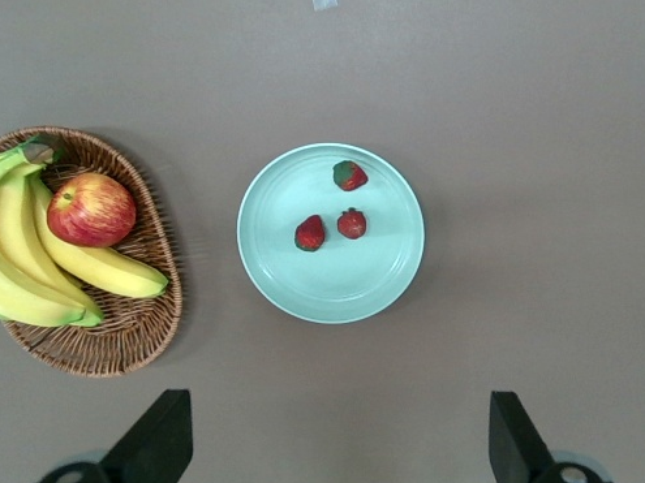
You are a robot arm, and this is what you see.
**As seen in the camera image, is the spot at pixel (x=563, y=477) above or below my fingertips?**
The spot at pixel (x=563, y=477) appears below the fingertips in the camera image.

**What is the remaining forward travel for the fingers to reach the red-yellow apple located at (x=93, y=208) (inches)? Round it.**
It's 13 inches.

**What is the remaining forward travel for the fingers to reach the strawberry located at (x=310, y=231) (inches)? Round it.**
It's 14 inches.

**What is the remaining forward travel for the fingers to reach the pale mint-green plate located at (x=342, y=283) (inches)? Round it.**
It's 16 inches.

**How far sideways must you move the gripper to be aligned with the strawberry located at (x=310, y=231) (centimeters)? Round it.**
Best guess: 6 centimeters left.

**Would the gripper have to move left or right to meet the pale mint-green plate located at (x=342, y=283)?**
Looks like left.

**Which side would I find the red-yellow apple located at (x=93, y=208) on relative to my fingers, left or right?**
Hmm, left.

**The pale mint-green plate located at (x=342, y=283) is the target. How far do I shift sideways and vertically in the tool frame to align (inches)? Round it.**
Shift 1 inch left and 2 inches down.

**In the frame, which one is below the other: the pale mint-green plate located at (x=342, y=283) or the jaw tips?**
The jaw tips appear below the pale mint-green plate located at (x=342, y=283) in the frame.

